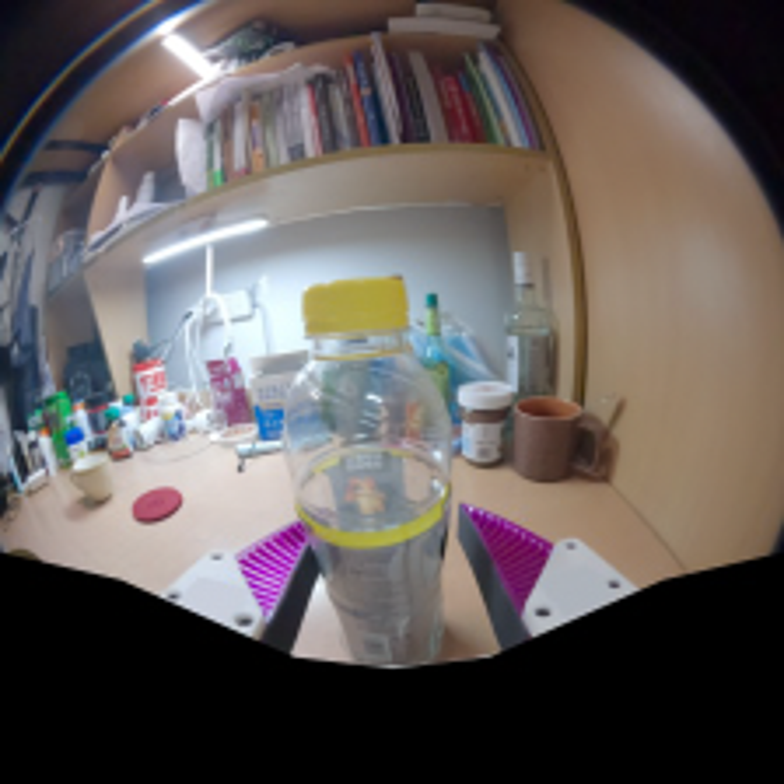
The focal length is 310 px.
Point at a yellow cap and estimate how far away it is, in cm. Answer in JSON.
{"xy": [362, 302], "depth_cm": 9.9}
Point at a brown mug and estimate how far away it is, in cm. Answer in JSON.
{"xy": [554, 435], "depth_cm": 35.0}
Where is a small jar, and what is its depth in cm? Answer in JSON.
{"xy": [484, 407], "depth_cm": 40.7}
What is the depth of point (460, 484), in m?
0.39
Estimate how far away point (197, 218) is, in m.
0.41
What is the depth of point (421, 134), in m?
0.35
